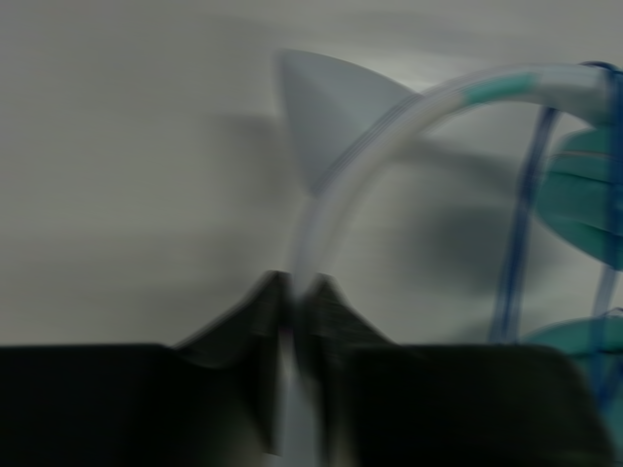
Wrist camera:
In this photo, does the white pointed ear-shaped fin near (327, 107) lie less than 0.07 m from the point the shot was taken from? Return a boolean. false
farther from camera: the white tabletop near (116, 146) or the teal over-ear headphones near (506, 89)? the white tabletop
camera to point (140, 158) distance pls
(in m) around 0.183 m
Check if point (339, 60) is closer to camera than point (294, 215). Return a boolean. true
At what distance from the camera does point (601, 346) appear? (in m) around 0.160 m
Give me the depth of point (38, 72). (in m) around 0.171 m
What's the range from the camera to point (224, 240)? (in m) around 0.195 m
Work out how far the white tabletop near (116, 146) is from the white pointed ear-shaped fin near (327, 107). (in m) around 0.116 m
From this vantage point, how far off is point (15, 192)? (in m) around 0.177 m
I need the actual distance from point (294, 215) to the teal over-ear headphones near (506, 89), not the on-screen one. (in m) around 0.112 m
